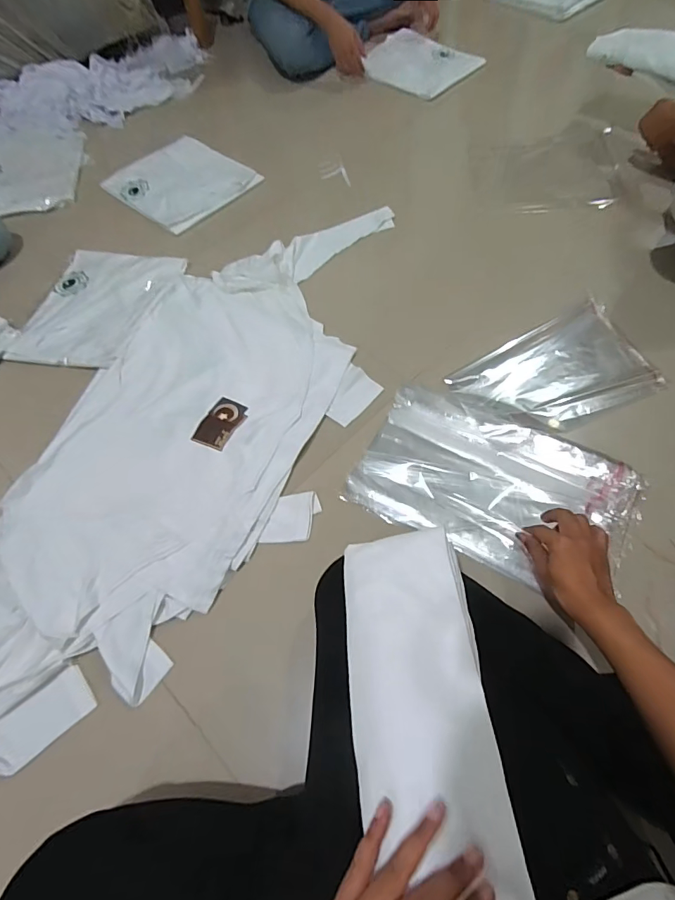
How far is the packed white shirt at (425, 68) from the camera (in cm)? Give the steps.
Endpoints: (364, 67), (486, 61)
True span ~ 37.5 cm
Apparent span = sqrt((486 - 364)**2 + (67 - 61)**2) = 122 px
Focal length ~ 450 px
Distance = focal length * true span / apparent span = 450 * 37.5 / 122 = 138.3 cm
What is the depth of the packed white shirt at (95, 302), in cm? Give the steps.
Endpoints: (5, 358), (186, 262)
True span ~ 42.0 cm
Apparent span = sqrt((186 - 5)**2 + (358 - 262)**2) = 205 px
Distance = focal length * true span / apparent span = 450 * 42.0 / 205 = 92.2 cm
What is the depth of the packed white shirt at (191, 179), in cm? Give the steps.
Endpoints: (101, 186), (262, 177)
True span ~ 40.9 cm
Apparent span = sqrt((262 - 101)**2 + (186 - 177)**2) = 161 px
Distance = focal length * true span / apparent span = 450 * 40.9 / 161 = 114.3 cm
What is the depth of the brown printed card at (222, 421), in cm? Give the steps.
Endpoints: (237, 402), (204, 445)
True span ~ 9.3 cm
Apparent span = sqrt((237 - 204)**2 + (445 - 402)**2) = 54 px
Distance = focal length * true span / apparent span = 450 * 9.3 / 54 = 77.5 cm
